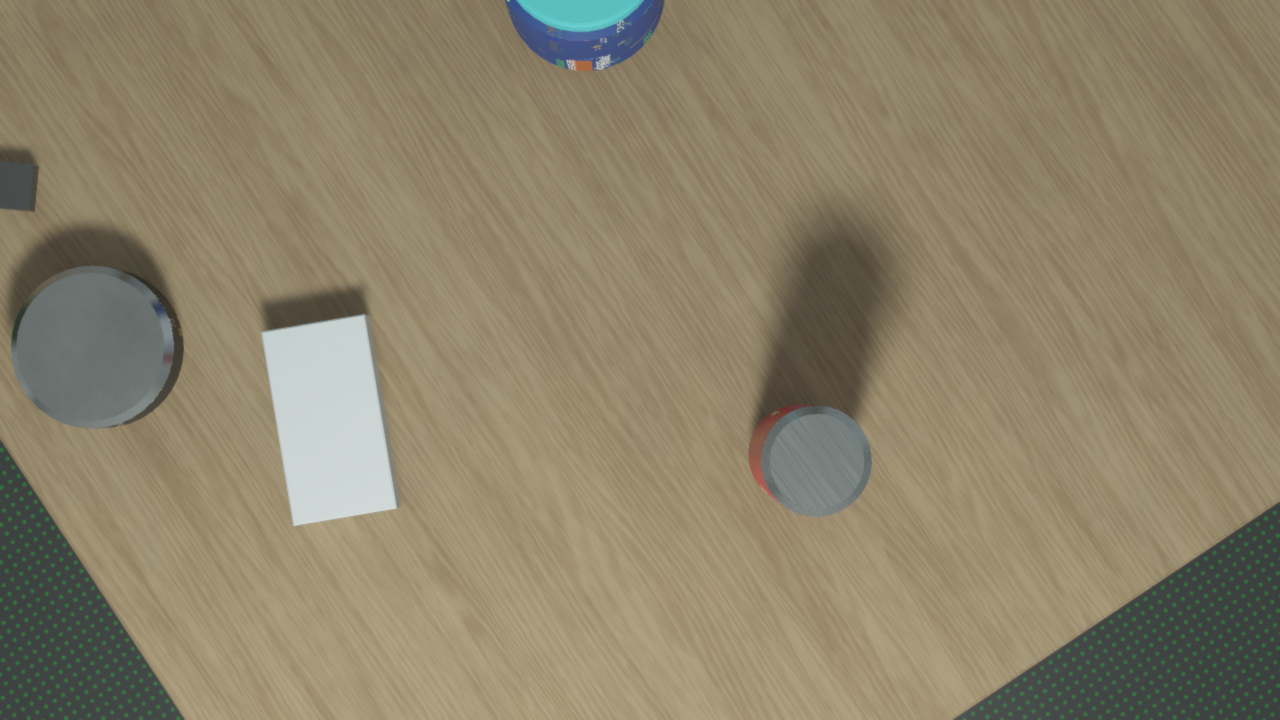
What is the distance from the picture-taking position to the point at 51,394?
1.166m

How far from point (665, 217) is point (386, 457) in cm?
19.6

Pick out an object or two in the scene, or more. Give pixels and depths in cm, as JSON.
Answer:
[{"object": "can", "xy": [810, 459], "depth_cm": 106.6}]

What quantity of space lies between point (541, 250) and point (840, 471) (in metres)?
0.230

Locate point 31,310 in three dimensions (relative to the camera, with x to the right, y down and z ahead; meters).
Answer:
(-0.317, -0.026, 1.167)

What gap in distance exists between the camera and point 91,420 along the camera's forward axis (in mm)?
1165

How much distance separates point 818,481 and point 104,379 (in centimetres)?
38.0

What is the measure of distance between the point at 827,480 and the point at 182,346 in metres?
0.362

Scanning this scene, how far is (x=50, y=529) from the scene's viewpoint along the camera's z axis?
2026 mm

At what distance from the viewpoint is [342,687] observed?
47.16 inches

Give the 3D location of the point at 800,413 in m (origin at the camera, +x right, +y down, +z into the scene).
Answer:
(0.076, 0.025, 1.068)

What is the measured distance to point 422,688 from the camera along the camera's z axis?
119.8 centimetres

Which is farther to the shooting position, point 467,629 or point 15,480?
point 15,480

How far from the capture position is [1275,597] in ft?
6.642

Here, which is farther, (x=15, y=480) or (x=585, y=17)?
(x=15, y=480)

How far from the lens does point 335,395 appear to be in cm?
117.7

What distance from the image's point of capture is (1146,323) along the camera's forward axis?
1.201 metres

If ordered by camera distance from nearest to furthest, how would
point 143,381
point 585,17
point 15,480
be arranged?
point 585,17, point 143,381, point 15,480
